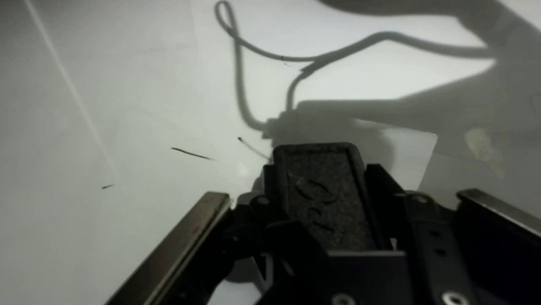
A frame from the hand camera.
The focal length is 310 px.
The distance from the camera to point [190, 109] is 28.3 cm.
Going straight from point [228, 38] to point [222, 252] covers 32.8 cm.
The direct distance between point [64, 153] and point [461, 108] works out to 33.6 cm.
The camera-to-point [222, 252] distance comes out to 11.5 cm.
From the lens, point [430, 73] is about 30.7 cm away.
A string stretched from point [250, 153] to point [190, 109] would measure 8.3 cm.
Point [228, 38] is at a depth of 38.8 cm.
